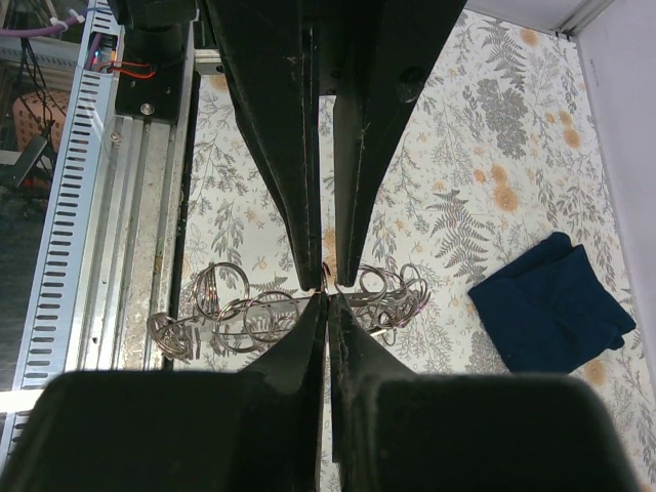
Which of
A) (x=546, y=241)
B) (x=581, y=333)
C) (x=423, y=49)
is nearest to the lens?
(x=423, y=49)

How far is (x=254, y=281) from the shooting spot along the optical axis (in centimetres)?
46.9

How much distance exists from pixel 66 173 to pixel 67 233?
0.223 ft

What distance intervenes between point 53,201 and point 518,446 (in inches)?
19.89

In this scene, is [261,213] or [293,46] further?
[261,213]

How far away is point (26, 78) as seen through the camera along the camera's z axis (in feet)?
1.858

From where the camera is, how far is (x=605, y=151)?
2.411 feet

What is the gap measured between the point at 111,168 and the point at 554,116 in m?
0.718

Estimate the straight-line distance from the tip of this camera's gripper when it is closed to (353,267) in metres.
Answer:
0.015

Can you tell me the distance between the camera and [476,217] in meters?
0.596

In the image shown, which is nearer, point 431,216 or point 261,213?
point 261,213

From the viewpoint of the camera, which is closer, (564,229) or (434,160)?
(434,160)

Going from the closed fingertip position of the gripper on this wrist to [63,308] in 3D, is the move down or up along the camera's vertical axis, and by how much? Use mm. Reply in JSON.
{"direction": "down", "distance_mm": 39}

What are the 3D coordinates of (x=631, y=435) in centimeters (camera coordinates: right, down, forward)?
(43.9, 27.0, 58.1)

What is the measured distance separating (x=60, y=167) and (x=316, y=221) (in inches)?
16.83

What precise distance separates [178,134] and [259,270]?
7.62 inches

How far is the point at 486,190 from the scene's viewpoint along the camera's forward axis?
617 mm

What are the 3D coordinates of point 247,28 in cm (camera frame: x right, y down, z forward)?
(-1.8, -4.9, 8.7)

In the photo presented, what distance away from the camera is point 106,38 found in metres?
0.491

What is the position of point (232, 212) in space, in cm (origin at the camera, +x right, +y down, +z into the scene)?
(-11.9, -4.6, 48.2)

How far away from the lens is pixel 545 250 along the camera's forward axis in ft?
1.980

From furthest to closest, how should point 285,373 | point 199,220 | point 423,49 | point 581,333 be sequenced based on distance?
point 581,333
point 199,220
point 423,49
point 285,373

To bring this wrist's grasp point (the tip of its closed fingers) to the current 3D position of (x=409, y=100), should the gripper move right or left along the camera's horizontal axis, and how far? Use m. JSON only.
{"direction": "right", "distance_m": 0.022}

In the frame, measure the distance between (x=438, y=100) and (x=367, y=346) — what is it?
62.4 centimetres

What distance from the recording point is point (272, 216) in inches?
19.55

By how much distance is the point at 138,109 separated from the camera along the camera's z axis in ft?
1.544

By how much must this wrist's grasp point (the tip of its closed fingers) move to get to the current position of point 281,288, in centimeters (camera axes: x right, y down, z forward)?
(-5.9, 2.6, 32.7)
